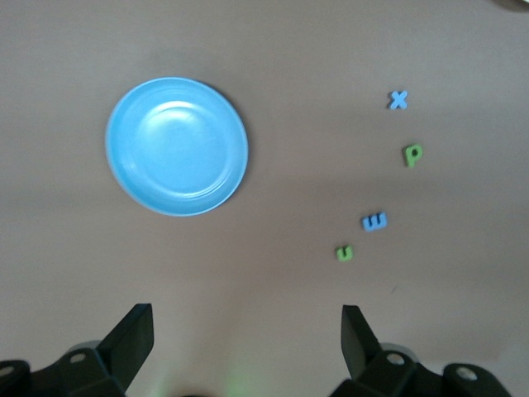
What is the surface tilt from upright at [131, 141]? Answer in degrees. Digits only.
76
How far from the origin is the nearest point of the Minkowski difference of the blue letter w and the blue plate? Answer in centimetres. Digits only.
20.9
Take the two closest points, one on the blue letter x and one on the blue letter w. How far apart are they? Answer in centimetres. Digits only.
16.2
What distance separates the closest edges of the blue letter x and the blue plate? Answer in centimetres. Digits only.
21.3
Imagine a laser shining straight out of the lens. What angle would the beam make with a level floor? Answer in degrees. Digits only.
71
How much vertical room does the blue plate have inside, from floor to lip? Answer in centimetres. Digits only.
2.3
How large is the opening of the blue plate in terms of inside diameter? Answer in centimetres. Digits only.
19.1
